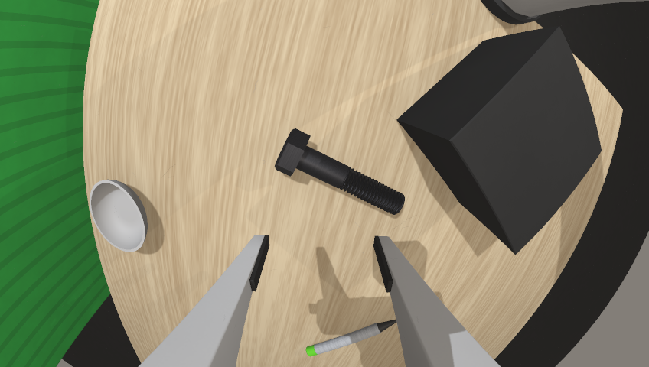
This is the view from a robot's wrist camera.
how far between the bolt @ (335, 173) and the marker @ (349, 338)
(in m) approx. 0.217 metres
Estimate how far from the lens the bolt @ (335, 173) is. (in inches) approx. 7.6 inches
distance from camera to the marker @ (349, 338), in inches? approx. 11.0 inches
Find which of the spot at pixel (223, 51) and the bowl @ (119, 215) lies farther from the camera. the bowl @ (119, 215)
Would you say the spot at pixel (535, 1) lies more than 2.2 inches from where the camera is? yes
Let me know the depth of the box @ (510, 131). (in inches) approx. 4.5 inches
